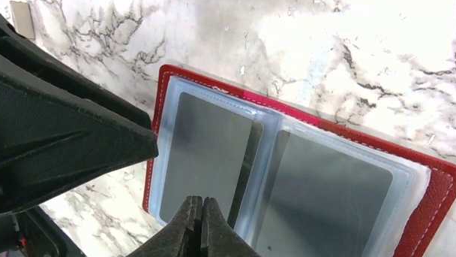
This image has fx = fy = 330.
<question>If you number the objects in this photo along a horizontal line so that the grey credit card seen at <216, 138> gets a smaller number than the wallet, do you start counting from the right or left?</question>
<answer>left</answer>
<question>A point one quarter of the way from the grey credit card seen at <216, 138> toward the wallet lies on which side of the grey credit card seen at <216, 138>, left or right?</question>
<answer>right</answer>
